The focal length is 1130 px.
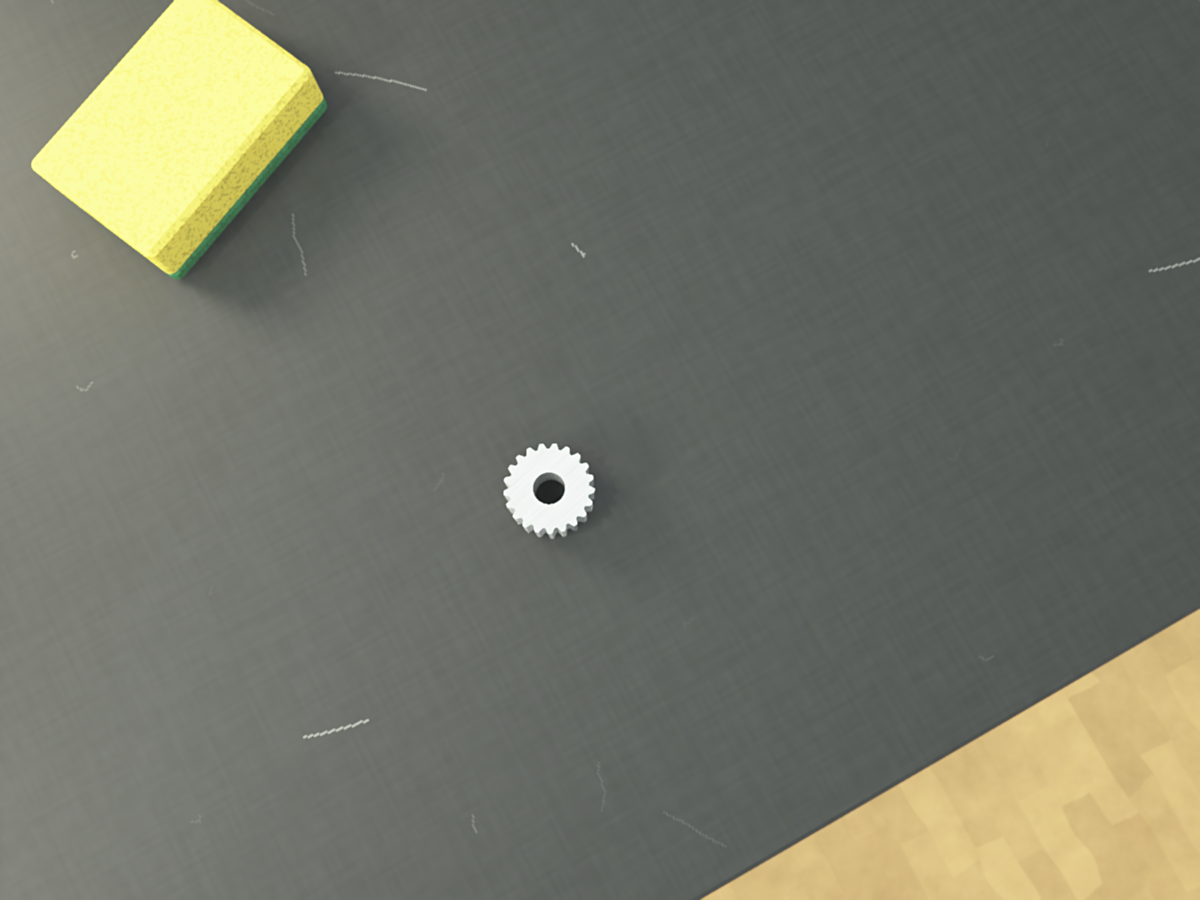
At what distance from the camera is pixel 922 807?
129.6 centimetres

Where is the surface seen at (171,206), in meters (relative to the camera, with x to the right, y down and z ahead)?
(-0.149, -0.085, 0.393)

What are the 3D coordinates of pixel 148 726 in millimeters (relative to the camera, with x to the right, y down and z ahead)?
(-157, 96, 393)

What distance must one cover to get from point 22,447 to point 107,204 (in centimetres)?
9.3

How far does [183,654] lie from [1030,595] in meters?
0.299

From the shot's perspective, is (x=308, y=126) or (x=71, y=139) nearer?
(x=71, y=139)

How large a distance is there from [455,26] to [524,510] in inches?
7.57

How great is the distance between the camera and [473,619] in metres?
0.399

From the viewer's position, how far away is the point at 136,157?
0.396m

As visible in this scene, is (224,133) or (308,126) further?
(308,126)

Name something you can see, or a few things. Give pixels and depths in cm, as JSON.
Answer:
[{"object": "sponge", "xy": [183, 132], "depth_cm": 39.8}]

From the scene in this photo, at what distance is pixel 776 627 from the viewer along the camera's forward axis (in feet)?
1.310

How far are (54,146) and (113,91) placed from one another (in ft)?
0.092

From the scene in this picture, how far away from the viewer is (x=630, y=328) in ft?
1.367

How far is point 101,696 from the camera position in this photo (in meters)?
0.395

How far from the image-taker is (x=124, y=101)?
15.73 inches

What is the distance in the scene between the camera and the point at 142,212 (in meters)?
0.393
